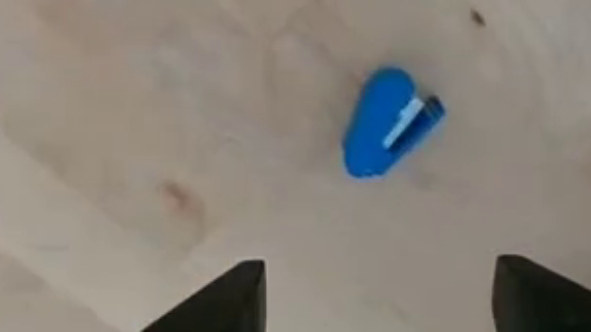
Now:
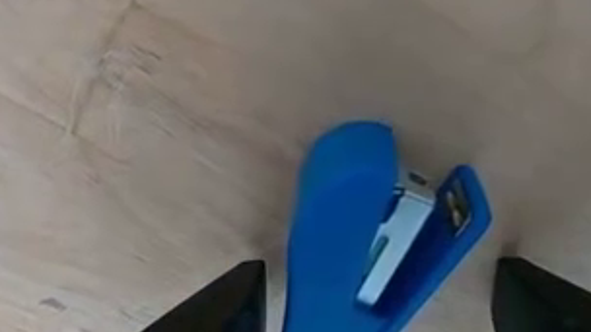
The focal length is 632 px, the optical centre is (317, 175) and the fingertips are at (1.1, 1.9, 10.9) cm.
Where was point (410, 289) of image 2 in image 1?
[408, 136]
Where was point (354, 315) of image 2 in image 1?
[380, 151]
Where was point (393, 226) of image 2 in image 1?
[405, 112]
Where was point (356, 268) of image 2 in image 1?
[385, 129]
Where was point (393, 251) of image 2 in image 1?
[402, 123]
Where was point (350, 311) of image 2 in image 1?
[379, 149]
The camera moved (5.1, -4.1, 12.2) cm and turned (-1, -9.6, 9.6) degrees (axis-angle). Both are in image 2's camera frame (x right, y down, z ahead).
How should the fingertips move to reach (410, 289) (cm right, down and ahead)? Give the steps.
In image 1: (408, 136)
Lens distortion: small
With the camera's turn undone = (408, 136) rotated by (1, 9.6, -9.6) degrees = (510, 99)
Shift in y = 99 - 289 = -190 px
Pixels from centre = 99 - 175 = -76 px
Depth = (focal length * move down - pixels from centre * move ahead) / shift = (632 * (-4.1) - (-76) * 12.2) / (-190) = (-2591.2 - (-927.2)) / (-190) = -1664 / (-190) = 8.8 cm
Right of the camera = (x - centre x) * depth / focal length = (410 - 317) * 8.8 / 632 = 1.3 cm
Down from the camera = (y - centre y) * depth / focal length = (289 - 175) * 8.8 / 632 = 1.6 cm
Offset = (right, down, depth) - fingertips = (1.3, 1.6, 8.8) - (1.1, 1.9, 10.9) = (0.2, -0.3, -2.1) cm
Between the fingers? maybe
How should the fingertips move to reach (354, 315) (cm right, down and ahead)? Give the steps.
In image 1: (380, 151)
Lens distortion: small
With the camera's turn undone = (380, 151) rotated by (1, 9.6, -9.6) degrees = (483, 120)
Shift in y = 120 - 315 = -195 px
Pixels from centre = 120 - 175 = -55 px
Depth = (focal length * move down - pixels from centre * move ahead) / shift = (632 * (-4.1) - (-55) * 12.2) / (-195) = (-2591.2 - (-671)) / (-195) = -1920.2 / (-195) = 9.8 cm
Right of the camera = (x - centre x) * depth / focal length = (354 - 317) * 9.8 / 632 = 0.6 cm
Down from the camera = (y - centre y) * depth / focal length = (315 - 175) * 9.8 / 632 = 2.2 cm
Offset = (right, down, depth) - fingertips = (0.6, 2.2, 9.8) - (1.1, 1.9, 10.9) = (-0.5, 0.3, -1.1) cm
Between the fingers? yes
